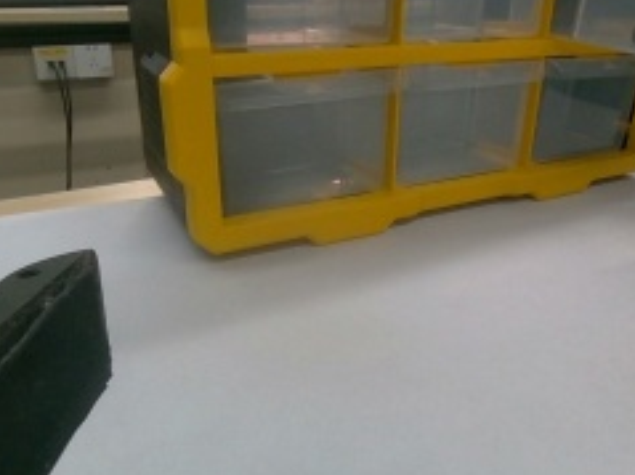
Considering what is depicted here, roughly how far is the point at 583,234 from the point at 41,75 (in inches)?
55.94

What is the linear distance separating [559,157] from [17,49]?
4.504 feet

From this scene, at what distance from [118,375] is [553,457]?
7.10 inches

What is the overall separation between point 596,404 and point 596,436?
0.065 ft

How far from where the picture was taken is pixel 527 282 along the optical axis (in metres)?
0.331

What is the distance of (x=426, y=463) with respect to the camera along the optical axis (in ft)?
0.691

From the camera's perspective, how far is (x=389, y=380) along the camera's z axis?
0.252m

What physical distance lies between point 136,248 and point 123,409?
0.150m

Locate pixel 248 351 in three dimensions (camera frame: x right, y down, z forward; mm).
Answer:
(-32, 53, 269)

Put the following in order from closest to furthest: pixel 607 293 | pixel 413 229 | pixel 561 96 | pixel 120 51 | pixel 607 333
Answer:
pixel 607 333
pixel 607 293
pixel 413 229
pixel 561 96
pixel 120 51

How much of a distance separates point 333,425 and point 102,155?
59.20 inches

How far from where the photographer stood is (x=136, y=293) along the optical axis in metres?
0.315

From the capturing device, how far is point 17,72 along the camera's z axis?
141.6 cm

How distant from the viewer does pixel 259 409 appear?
234mm

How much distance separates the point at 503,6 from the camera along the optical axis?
377 millimetres

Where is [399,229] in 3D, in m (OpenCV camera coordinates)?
(0.056, -0.005, 0.394)

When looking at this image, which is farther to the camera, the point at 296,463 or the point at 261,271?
the point at 261,271

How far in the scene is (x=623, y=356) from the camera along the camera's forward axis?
26.9 centimetres

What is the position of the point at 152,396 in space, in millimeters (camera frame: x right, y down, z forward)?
(-69, 66, 241)

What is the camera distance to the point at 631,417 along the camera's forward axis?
23.3 cm

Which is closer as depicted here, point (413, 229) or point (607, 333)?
point (607, 333)

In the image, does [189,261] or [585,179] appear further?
[585,179]

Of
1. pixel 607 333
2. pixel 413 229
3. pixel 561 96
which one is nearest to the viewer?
pixel 607 333
